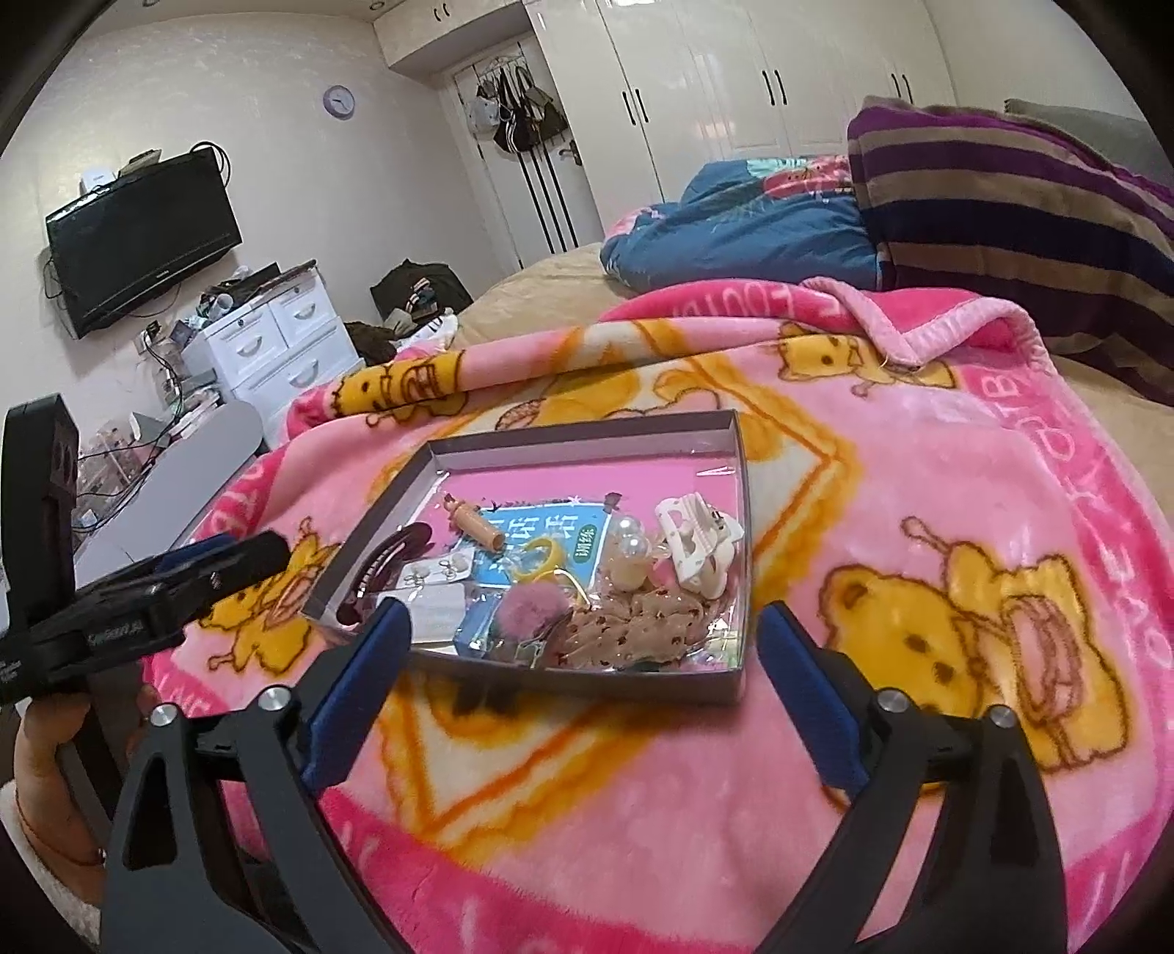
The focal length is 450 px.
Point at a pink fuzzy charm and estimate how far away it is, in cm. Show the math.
Position in the image: (527, 607)
Edges: (498, 630), (557, 585)
Size in pixels = sqrt((557 - 498)**2 + (630 - 585)**2) = 74 px
Real size ~ 4.0 cm
Depth = focal length * real size / size in pixels = 450 * 4.0 / 74 = 24.3 cm
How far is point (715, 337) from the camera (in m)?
0.48
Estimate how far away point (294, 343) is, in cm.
128.2
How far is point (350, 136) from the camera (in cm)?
167.1
